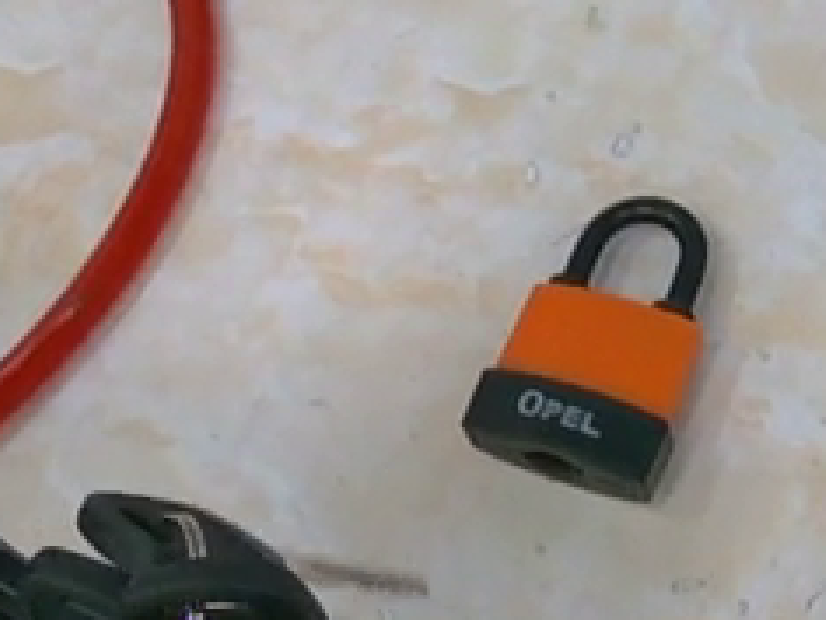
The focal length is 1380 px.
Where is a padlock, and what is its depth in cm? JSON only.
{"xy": [582, 397], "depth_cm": 30.9}
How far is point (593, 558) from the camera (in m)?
0.322
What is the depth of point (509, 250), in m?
0.352
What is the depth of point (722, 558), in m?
0.312
